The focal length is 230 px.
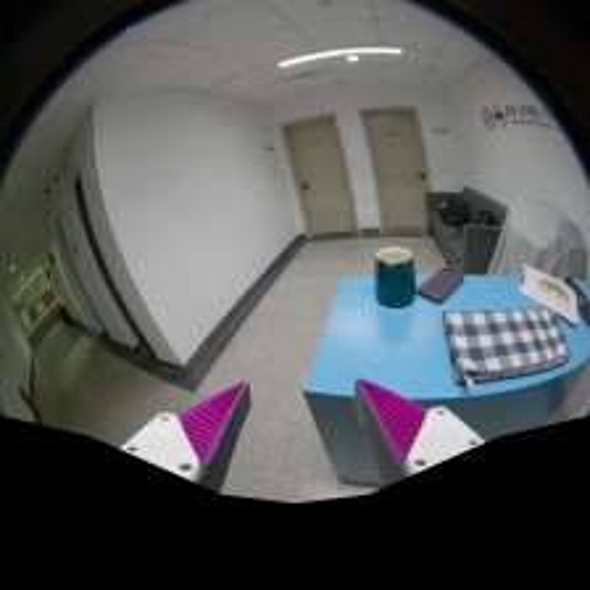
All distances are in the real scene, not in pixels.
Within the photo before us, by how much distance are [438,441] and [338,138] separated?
13.149ft

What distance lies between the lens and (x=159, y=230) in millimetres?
1509

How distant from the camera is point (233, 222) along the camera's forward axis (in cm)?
237.6

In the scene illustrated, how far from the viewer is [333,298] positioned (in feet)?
7.49

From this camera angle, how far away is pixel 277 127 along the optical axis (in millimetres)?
3122

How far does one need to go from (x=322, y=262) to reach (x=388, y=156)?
6.785 feet

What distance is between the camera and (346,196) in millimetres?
3544

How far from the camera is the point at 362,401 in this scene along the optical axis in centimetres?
13.2

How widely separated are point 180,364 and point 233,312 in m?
0.80

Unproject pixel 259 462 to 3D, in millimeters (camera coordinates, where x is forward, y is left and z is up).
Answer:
(1044, 206, -960)

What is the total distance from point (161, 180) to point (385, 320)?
6.156 ft

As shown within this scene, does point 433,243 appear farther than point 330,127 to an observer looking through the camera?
No

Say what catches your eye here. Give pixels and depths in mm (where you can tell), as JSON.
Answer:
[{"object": "dark green cup", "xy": [393, 275], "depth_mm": 481}, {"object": "blue table", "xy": [370, 348], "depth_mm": 434}, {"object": "towel", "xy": [504, 341]}]

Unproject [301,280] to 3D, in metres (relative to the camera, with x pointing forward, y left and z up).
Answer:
(2.781, -0.074, 0.167)

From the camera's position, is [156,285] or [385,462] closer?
[385,462]

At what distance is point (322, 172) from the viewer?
3456mm

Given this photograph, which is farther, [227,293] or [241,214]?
[241,214]

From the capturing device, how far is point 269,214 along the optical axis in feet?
10.28
